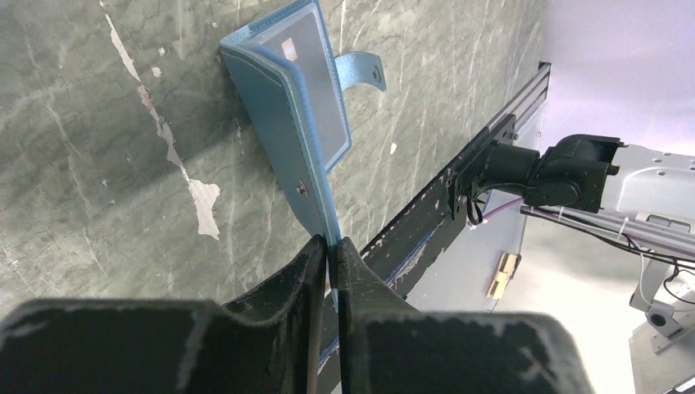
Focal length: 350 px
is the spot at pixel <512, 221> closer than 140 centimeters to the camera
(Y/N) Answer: Y
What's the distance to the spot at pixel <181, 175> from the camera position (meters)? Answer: 0.174 meters
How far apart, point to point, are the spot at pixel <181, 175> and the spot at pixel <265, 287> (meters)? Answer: 0.109 meters
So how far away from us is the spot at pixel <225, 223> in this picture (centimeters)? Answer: 20.2 centimeters
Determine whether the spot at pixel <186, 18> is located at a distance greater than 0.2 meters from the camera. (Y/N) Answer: N
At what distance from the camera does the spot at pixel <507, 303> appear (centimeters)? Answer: 99.9 centimeters
